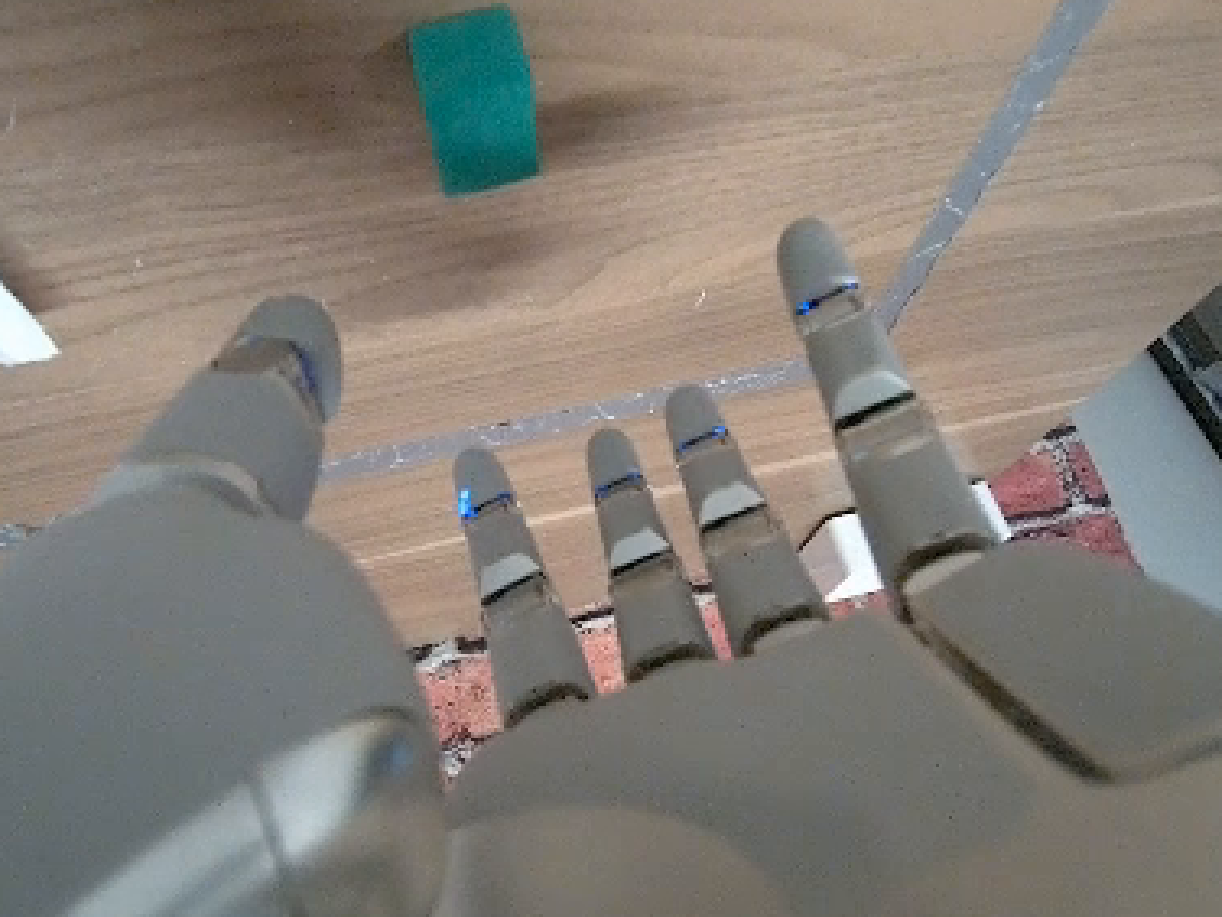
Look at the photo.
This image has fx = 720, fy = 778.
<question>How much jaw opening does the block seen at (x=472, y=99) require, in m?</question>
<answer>0.026 metres.</answer>
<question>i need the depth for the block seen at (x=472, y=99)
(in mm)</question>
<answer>162 millimetres.</answer>
